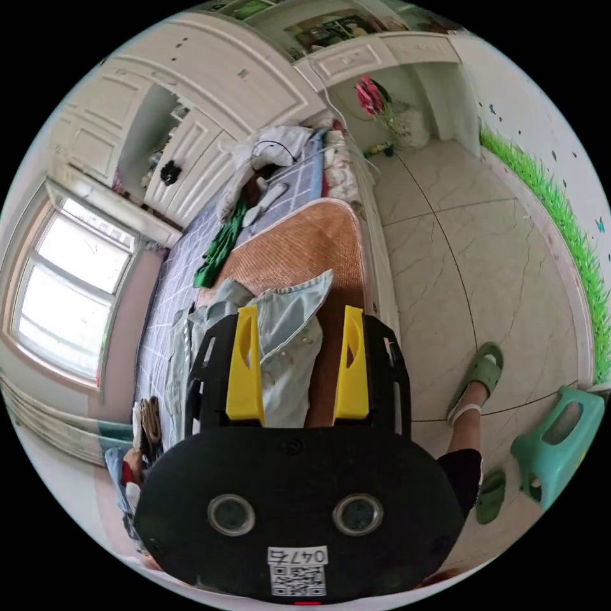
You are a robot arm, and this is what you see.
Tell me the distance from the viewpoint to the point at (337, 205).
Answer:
Around 45.8 cm
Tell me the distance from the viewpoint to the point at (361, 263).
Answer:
Around 36.4 cm
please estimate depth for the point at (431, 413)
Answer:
Around 68.3 cm
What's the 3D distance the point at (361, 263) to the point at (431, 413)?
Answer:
Around 85.1 cm
